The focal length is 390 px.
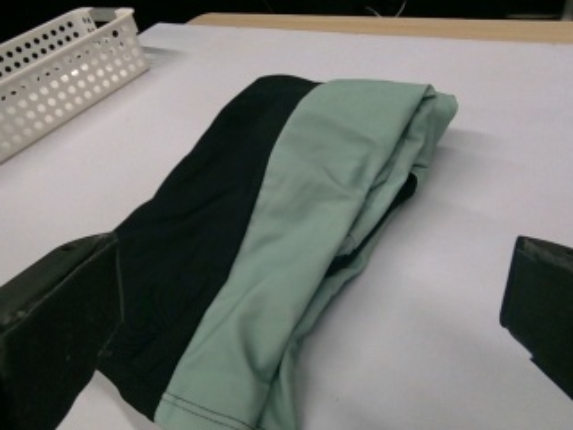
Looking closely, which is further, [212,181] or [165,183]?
[165,183]

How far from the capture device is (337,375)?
189mm

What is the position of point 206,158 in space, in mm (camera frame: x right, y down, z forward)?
(-53, -37, 255)

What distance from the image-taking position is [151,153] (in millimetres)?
374

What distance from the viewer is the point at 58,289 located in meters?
0.063

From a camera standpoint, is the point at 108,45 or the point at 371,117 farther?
the point at 108,45

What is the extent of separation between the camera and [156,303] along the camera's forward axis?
0.681 ft

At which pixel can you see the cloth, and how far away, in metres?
[287, 242], 0.207 metres

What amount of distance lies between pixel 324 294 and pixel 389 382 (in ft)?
0.165

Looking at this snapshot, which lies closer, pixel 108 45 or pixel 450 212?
pixel 450 212

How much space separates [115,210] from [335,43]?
0.989 feet

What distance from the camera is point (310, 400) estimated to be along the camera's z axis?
0.184 m

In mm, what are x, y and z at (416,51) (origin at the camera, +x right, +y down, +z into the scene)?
(127, -161, 386)

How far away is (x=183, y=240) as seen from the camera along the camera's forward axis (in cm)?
22.4

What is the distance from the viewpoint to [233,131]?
0.254m

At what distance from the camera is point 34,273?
0.218 feet

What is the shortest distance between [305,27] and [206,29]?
0.158 m

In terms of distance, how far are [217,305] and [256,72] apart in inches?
12.77
